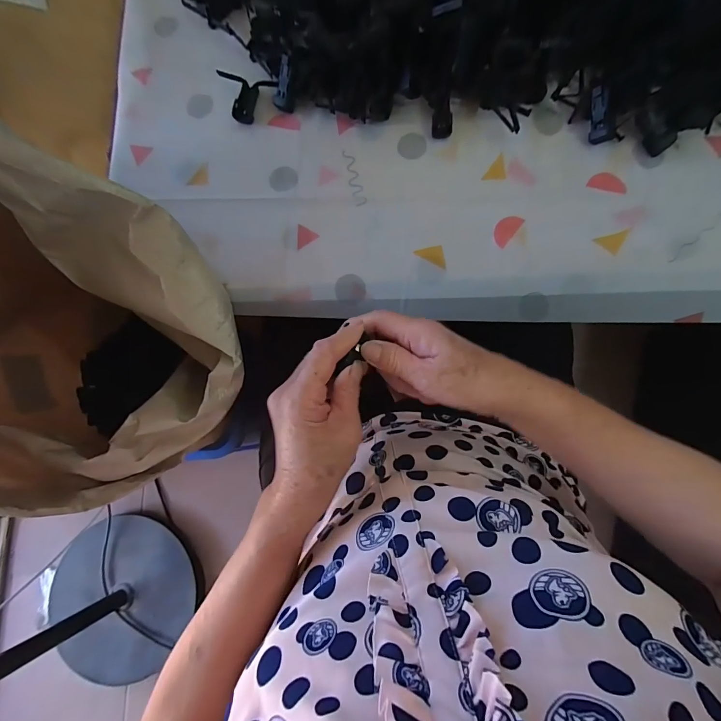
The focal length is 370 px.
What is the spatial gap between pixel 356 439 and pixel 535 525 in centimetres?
13.9

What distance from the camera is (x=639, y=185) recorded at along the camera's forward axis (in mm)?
372

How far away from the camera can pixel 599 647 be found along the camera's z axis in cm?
17.8

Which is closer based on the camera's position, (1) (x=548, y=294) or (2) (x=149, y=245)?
(2) (x=149, y=245)

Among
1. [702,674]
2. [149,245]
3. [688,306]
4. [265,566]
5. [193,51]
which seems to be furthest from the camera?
[193,51]

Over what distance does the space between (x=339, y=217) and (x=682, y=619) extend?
399mm

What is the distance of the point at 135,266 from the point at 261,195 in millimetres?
148

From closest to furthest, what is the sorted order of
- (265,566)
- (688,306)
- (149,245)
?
(265,566) → (149,245) → (688,306)

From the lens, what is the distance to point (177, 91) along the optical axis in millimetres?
419

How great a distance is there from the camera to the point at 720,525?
239 millimetres

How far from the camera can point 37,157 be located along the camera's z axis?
0.270 metres

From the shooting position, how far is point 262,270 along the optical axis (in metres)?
0.387

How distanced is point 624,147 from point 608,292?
156 millimetres

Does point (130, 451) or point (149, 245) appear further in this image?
point (130, 451)

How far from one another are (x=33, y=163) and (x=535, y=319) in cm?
44.1

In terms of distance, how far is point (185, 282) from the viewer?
0.338 meters

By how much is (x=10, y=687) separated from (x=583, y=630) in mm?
1265

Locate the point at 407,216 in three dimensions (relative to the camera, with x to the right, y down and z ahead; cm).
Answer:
(4.9, -14.9, 38.2)

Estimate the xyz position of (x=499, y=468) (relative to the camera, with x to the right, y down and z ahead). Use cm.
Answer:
(12.3, 9.5, 32.6)

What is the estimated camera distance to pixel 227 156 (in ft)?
1.340

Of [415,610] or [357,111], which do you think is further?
[357,111]

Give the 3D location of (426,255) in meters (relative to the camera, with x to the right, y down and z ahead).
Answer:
(0.067, -0.106, 0.372)

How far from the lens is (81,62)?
60.8 cm
